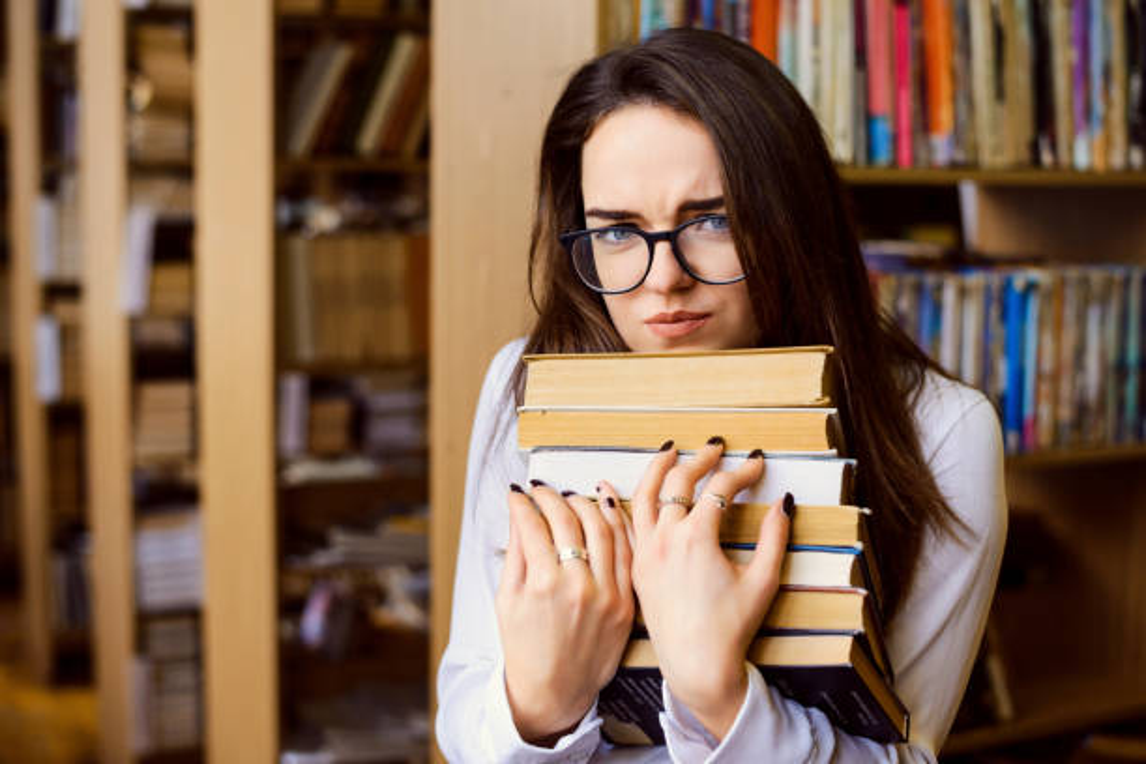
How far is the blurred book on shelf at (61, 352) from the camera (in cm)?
417.2
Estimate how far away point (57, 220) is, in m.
4.191
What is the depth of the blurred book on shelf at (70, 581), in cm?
427.7
